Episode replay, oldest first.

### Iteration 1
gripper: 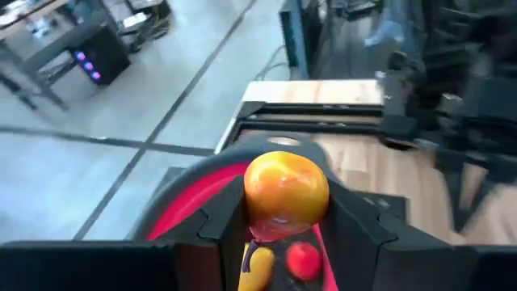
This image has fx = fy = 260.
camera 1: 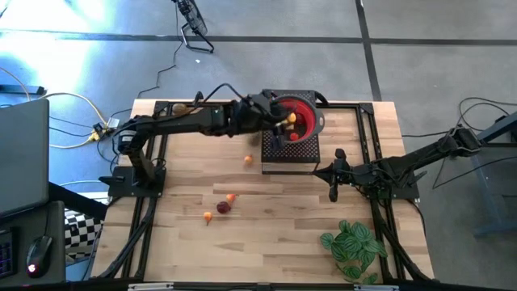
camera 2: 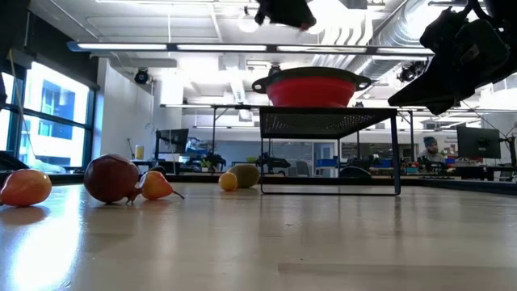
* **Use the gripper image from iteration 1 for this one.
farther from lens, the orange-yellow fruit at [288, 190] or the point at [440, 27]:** The point at [440, 27]
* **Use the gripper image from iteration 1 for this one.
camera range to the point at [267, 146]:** 26.2cm

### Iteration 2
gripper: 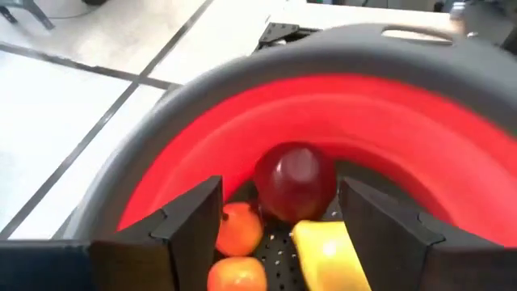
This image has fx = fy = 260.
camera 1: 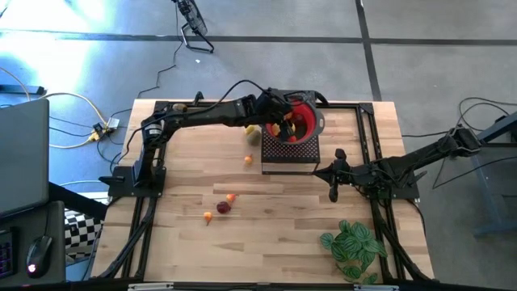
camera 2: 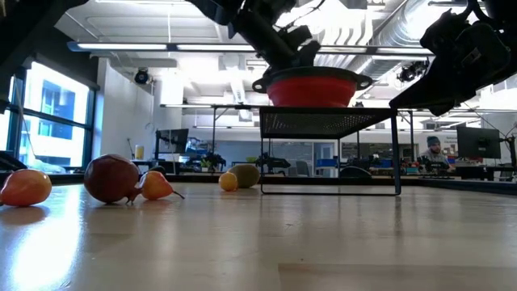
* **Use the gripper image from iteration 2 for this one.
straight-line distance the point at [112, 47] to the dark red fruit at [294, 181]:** 243.8cm
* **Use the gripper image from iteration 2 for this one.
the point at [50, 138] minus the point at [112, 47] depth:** -47.4cm
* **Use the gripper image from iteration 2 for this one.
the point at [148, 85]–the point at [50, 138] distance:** 67.6cm
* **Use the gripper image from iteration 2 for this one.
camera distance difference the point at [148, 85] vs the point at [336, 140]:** 159.4cm
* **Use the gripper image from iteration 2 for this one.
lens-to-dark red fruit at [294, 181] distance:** 14.0cm
